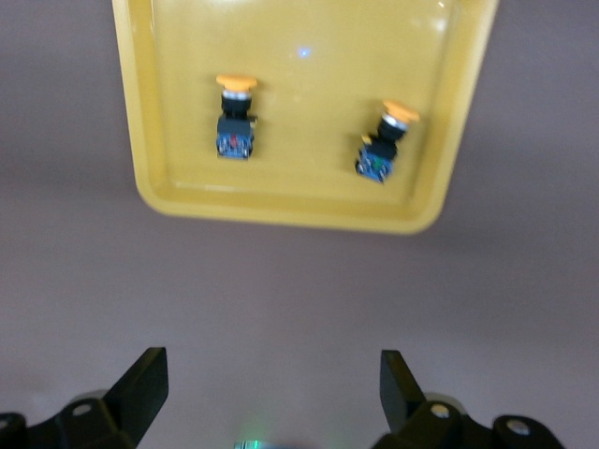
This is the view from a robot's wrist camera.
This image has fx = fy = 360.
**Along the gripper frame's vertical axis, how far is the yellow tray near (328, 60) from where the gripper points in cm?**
20.1 cm up

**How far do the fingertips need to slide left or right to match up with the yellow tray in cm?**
3.9 cm right

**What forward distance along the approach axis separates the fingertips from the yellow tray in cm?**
21.9 cm

